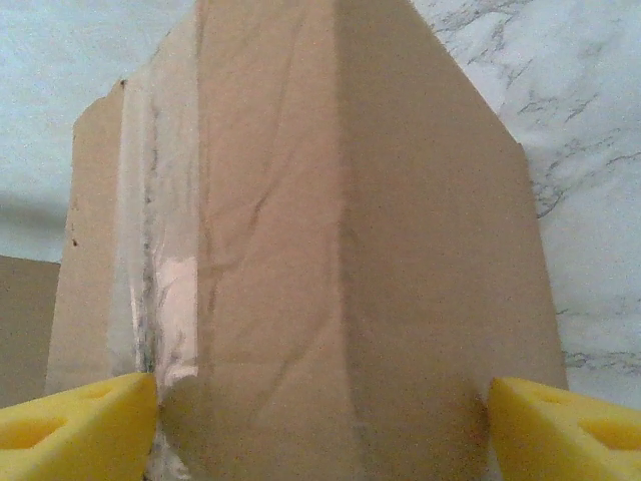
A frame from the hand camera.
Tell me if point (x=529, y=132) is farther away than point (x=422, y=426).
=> yes
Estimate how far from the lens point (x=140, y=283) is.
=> 9.8 centimetres
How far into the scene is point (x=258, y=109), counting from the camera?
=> 7.8 centimetres
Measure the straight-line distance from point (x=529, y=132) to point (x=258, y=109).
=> 17.6 centimetres
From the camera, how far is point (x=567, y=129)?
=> 19.1 centimetres
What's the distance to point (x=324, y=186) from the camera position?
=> 6.7 centimetres
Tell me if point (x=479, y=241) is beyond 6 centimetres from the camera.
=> yes
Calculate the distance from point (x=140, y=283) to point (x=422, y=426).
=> 7.2 centimetres
